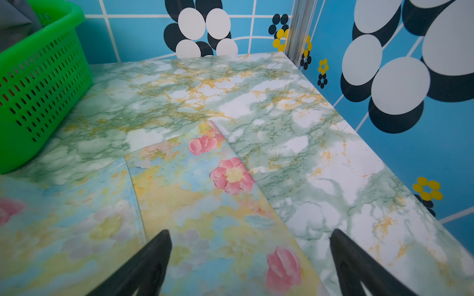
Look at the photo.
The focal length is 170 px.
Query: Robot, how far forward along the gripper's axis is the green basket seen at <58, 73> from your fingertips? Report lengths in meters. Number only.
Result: 0.173
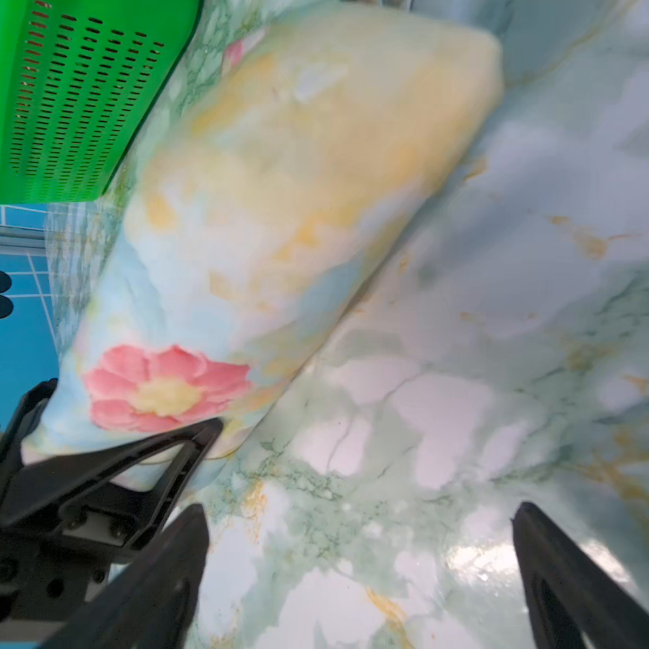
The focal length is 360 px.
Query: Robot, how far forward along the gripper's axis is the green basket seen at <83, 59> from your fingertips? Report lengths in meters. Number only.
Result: 0.215
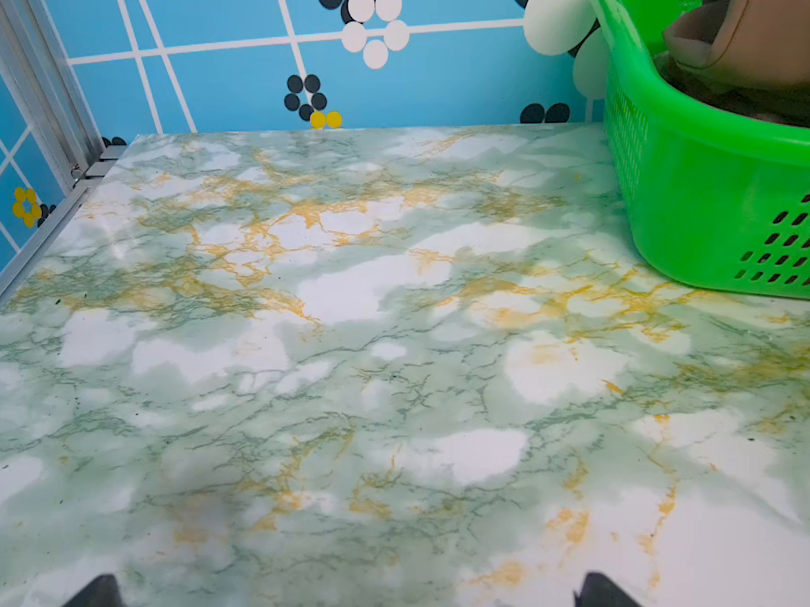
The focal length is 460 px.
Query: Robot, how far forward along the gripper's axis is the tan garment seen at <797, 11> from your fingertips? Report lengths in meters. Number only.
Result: 0.202
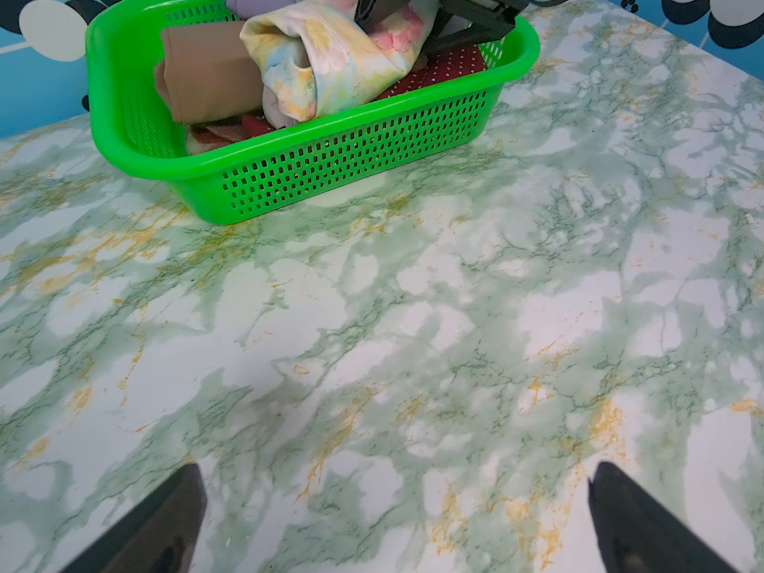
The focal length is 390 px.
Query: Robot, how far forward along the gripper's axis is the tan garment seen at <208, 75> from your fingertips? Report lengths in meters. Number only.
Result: 0.291
